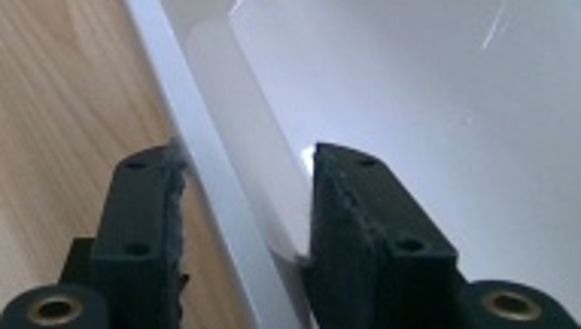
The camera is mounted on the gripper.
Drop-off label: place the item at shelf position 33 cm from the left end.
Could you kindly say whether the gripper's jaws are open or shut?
The gripper's jaws are open, with a gap between them.
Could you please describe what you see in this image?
A dark two-fingered gripper is positioned over the edge of a smooth white container, with one finger on each side of its rim. The inside of the container looks glossy and has nothing obvious in it. A light brown wood-grain surface is visible on the left.
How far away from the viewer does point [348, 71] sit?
Approx. 20 cm.
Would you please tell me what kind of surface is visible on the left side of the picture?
A light brown wood-grain surface
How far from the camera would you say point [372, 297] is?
Approx. 8 cm.
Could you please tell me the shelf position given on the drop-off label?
The label gives the shelf position as 33 cm from the left end.
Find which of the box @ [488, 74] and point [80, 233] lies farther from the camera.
The box @ [488, 74].
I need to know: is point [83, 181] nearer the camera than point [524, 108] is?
Yes.
